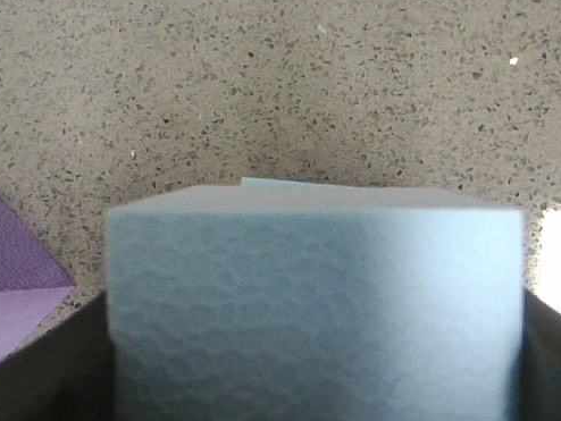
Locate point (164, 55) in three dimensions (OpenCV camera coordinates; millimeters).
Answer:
(-51, -68, 243)

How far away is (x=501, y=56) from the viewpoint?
0.697ft

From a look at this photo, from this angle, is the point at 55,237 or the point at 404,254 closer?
the point at 404,254

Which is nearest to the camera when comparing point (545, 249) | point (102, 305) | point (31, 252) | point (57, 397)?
point (57, 397)

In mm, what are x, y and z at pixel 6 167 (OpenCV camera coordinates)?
(-120, -19, 253)

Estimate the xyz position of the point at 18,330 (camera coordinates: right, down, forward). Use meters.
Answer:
(-0.102, 0.046, 0.231)

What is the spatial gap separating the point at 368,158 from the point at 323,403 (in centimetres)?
14.9

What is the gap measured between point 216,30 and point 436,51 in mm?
95

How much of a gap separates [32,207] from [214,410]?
0.635 ft

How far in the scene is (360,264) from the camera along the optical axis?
0.08m

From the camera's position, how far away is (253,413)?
8.3 cm

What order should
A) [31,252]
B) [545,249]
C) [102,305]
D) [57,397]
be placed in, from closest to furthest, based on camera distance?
[57,397], [102,305], [545,249], [31,252]

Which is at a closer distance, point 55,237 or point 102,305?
point 102,305

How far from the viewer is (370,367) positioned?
81 mm

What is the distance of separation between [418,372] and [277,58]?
17.5 centimetres

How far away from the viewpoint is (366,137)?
8.69 inches

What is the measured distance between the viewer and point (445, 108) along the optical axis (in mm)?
215

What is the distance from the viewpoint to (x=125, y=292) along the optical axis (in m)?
0.08

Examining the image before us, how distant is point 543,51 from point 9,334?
0.23 meters

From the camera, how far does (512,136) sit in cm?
20.9

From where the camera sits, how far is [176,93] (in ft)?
0.79

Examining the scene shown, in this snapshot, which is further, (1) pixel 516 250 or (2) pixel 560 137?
(2) pixel 560 137
